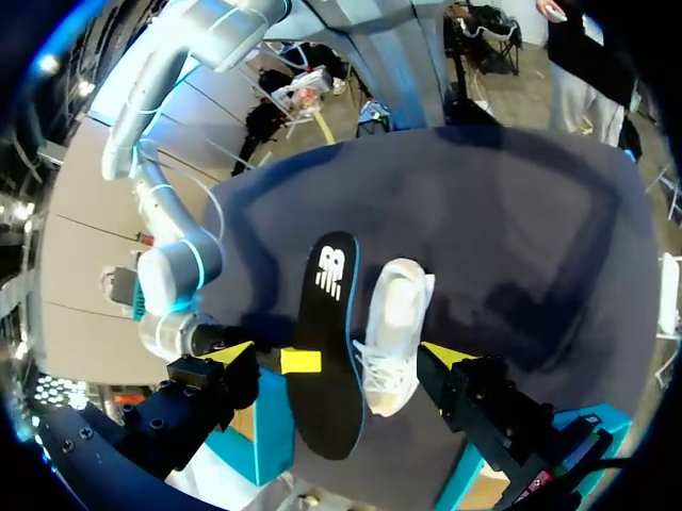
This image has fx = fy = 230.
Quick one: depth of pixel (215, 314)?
Pixel (215, 314) sits about 67.8 centimeters away.
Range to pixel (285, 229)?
I'd estimate 60.0 centimeters.
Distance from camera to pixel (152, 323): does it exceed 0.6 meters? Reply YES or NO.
NO.
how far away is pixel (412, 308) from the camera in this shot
The camera is 32.7 centimeters from pixel (412, 308).
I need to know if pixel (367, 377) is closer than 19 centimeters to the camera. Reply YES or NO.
NO.
